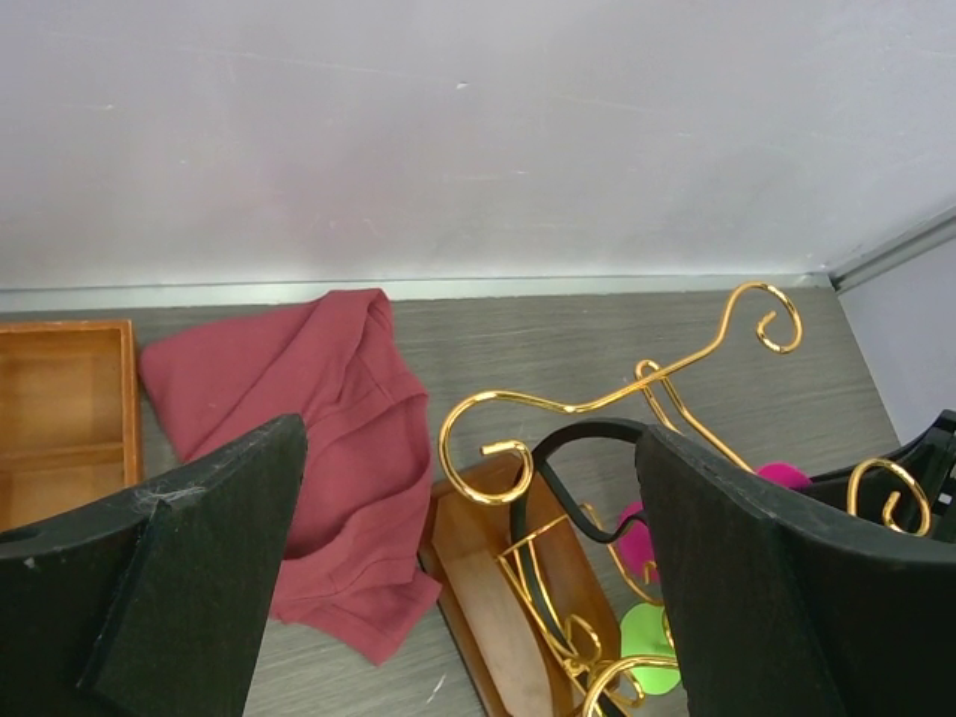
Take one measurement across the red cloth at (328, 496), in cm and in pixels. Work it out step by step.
Physical size ~ 28.0 cm
Edge pixels: (254, 315), (392, 652)
Size in pixels = sqrt((392 - 254)**2 + (652 - 315)**2) = 364 px
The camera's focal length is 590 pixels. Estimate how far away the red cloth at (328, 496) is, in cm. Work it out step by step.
Depth = focal length * physical size / size in pixels = 590 * 28.0 / 364 = 45.4 cm
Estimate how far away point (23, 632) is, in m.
0.057
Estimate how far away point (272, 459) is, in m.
0.125
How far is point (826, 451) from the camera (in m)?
0.700
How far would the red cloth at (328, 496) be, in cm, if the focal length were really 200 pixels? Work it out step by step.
Depth = focal length * physical size / size in pixels = 200 * 28.0 / 364 = 15.4 cm
